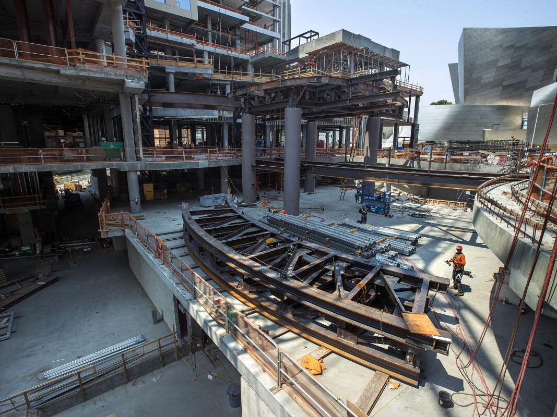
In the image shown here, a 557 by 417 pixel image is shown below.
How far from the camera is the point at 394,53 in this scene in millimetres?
46563

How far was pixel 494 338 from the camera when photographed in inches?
291

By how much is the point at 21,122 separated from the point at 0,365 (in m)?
27.6

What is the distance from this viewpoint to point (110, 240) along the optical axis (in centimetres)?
2406

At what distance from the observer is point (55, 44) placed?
64.3ft

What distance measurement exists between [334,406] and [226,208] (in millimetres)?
12176

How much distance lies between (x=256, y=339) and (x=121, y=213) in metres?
13.8

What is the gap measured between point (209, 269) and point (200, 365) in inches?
187

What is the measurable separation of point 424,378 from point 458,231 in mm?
13137

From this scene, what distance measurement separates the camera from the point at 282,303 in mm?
7687

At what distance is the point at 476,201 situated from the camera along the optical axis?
9.97m

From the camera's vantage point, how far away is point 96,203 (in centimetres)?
3442

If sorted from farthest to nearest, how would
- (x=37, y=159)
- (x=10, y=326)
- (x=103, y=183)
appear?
(x=103, y=183), (x=37, y=159), (x=10, y=326)

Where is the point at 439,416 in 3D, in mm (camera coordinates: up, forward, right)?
(-3738, 5082, 2894)

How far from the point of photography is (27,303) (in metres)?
16.0

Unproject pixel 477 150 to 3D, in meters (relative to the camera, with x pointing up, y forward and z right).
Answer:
(7.82, 38.23, 27.00)

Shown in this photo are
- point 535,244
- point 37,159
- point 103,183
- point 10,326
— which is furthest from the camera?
point 103,183

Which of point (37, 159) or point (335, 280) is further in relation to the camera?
point (37, 159)

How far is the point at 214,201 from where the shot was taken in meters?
21.7

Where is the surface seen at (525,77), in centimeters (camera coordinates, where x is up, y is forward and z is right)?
(1882, 4045, 3558)

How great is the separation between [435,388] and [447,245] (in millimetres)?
10121

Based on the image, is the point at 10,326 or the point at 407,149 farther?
the point at 407,149

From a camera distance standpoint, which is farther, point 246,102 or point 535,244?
point 246,102
